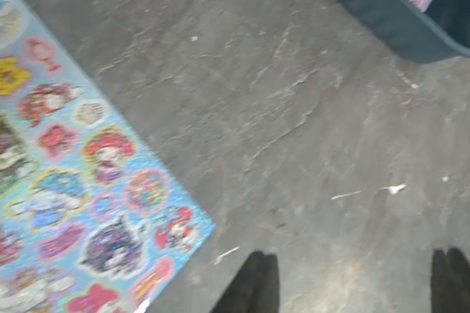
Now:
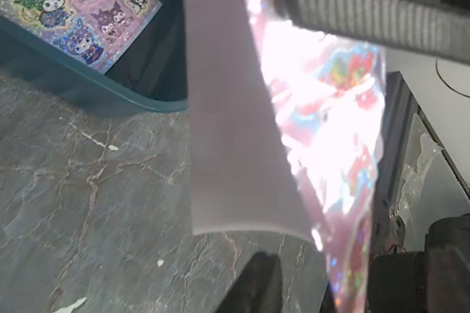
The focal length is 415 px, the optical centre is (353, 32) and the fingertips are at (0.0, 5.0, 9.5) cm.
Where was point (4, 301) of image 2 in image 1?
[365, 168]
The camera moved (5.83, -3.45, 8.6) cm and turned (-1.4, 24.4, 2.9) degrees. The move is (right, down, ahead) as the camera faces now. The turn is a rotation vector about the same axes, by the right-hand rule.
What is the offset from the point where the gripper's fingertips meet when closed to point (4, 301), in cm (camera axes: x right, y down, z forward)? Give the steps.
Match in image 1: (365, 168)
Lens distortion: small
Without the rotation = (365, 168) rotated by (1.4, -24.4, -2.9) degrees = (187, 171)
Parallax in x = 187 − 4 = 183 px
Pixels from centre = 187 − 353 = -166 px
Depth = (focal length × move right − pixels from centre × move ahead) ÷ parallax = (415 × 5.83 − (-166) × 8.6) ÷ 183 = (2419.45 − (-1427.6)) ÷ 183 = 3847.05 ÷ 183 = 21.0 cm
Right of the camera ≈ -17.8 cm
Down from the camera ≈ 12.8 cm
Offset = (right, down, depth) − fingertips = (-17.8, 12.8, 21.0) − (0.0, 5.0, 9.5) = (-17.8, 7.8, 11.5) cm
Between the fingers? no
